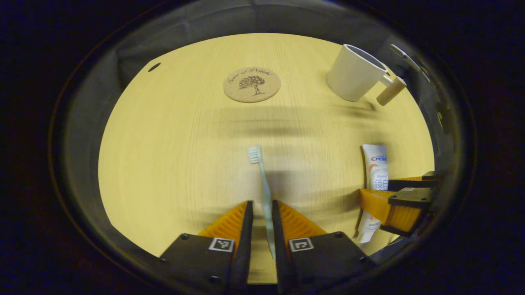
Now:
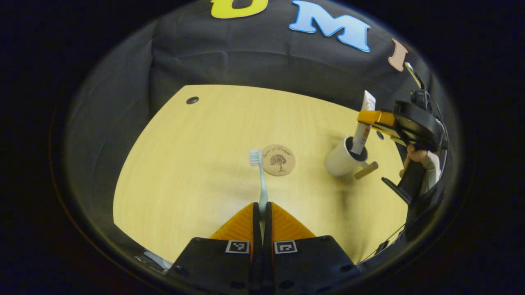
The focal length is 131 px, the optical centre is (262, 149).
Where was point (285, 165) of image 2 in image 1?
[263, 86]
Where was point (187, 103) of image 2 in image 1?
[150, 69]
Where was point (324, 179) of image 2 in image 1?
[332, 103]
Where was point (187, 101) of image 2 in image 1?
[150, 69]
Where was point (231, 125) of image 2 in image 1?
[189, 67]
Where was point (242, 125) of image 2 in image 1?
[202, 62]
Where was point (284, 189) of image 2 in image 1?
[267, 121]
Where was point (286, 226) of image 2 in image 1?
on the gripper
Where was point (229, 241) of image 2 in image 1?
on the gripper
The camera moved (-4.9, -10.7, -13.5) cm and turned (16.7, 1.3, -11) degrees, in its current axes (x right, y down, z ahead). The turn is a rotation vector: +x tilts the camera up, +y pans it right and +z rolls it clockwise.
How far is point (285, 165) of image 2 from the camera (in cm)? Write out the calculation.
Match in image 1: (263, 86)
Lens distortion: too large to triangulate
Estimated depth ~ 36.2 cm
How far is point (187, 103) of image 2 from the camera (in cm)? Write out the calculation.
Match in image 1: (150, 69)
Lens distortion: too large to triangulate
Estimated depth ~ 51.7 cm
